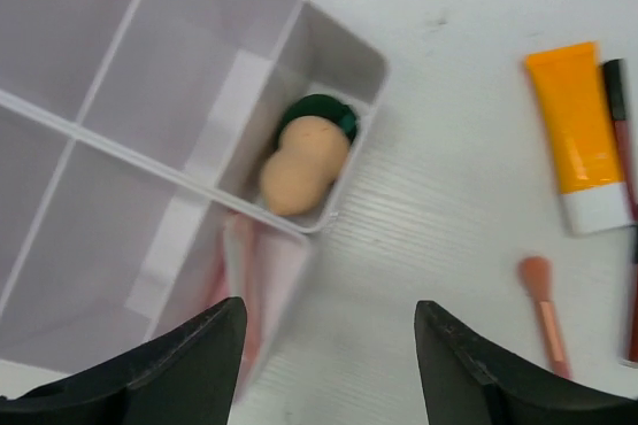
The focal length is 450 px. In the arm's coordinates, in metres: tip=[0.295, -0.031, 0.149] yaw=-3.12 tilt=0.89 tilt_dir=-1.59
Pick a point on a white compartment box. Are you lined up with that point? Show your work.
White compartment box: pixel (343, 37)
Spot straight below the gripper: (328, 284)
Gap right in the image ≈ 0.006 m
Gap up in the image ≈ 0.120 m
Image right, in the arm's axes = (cos(yaw), sin(yaw)) = (cos(-3.12), sin(-3.12)) = (-1.000, -0.022)
Image up, in the arm's axes = (-sin(yaw), cos(yaw)) = (0.022, -1.000)
Move = gap right × image right + gap up × image up = 0.006 × (-1.000, -0.022) + 0.120 × (0.022, -1.000) = (-0.003, -0.120) m
Goal = tip + move = (0.295, -0.031) + (-0.003, -0.120) = (0.292, -0.151) m
Length of the move = √((-0.003)² + (-0.120)²) = 0.120 m
Lined up (within 0.02 m)? 0.120 ≥ 0.02, so no
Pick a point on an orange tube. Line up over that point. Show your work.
Orange tube: pixel (575, 117)
Spot straight below the gripper: (328, 284)
Gap right in the image ≈ 0.148 m
Gap up in the image ≈ 0.102 m
Image right, in the arm's axes = (cos(yaw), sin(yaw)) = (cos(-3.12), sin(-3.12)) = (-1.000, -0.022)
Image up, in the arm's axes = (-sin(yaw), cos(yaw)) = (0.022, -1.000)
Move = gap right × image right + gap up × image up = 0.148 × (-1.000, -0.022) + 0.102 × (0.022, -1.000) = (-0.146, -0.105) m
Goal = tip + move = (0.295, -0.031) + (-0.146, -0.105) = (0.149, -0.136) m
Length of the move = √((-0.146)² + (-0.105)²) = 0.180 m
Lined up before the move (within 0.02 m)? 0.180 ≥ 0.02, so no
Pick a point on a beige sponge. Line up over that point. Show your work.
Beige sponge: pixel (294, 171)
Spot straight below the gripper: (328, 284)
Gap right in the image ≈ -0.017 m
Gap up in the image ≈ 0.058 m
Image right, in the arm's axes = (cos(yaw), sin(yaw)) = (cos(-3.12), sin(-3.12)) = (-1.000, -0.022)
Image up, in the arm's axes = (-sin(yaw), cos(yaw)) = (0.022, -1.000)
Move = gap right × image right + gap up × image up = -0.017 × (-1.000, -0.022) + 0.058 × (0.022, -1.000) = (0.018, -0.058) m
Goal = tip + move = (0.295, -0.031) + (0.018, -0.058) = (0.313, -0.089) m
Length of the move = √(0.018² + (-0.058)²) = 0.061 m
Lined up before the move (within 0.02 m)? 0.061 ≥ 0.02, so no
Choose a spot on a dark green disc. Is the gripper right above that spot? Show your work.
Dark green disc: pixel (332, 109)
Spot straight below the gripper: (328, 284)
Gap right in the image ≈ 0.001 m
Gap up in the image ≈ 0.099 m
Image right, in the arm's axes = (cos(yaw), sin(yaw)) = (cos(-3.12), sin(-3.12)) = (-1.000, -0.022)
Image up, in the arm's axes = (-sin(yaw), cos(yaw)) = (0.022, -1.000)
Move = gap right × image right + gap up × image up = 0.001 × (-1.000, -0.022) + 0.099 × (0.022, -1.000) = (0.001, -0.099) m
Goal = tip + move = (0.295, -0.031) + (0.001, -0.099) = (0.296, -0.130) m
Length of the move = √(0.001² + (-0.099)²) = 0.099 m
Lined up (within 0.02 m)? 0.099 ≥ 0.02, so no
